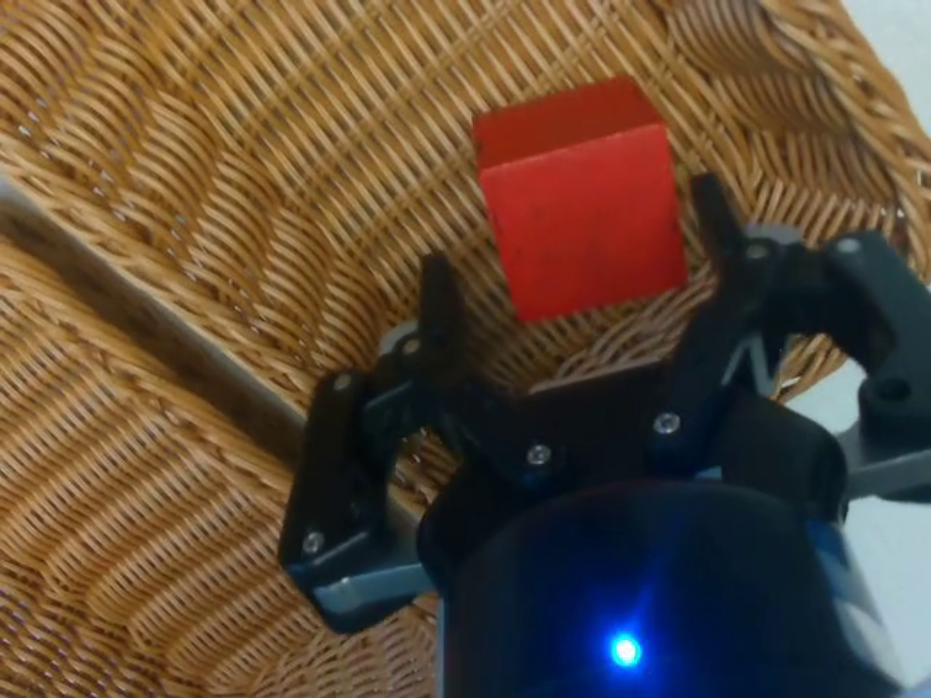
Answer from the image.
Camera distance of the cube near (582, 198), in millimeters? 235 millimeters
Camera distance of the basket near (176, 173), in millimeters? 266 millimeters
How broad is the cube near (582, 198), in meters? 0.050 meters
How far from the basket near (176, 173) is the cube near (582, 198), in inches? 4.8 inches
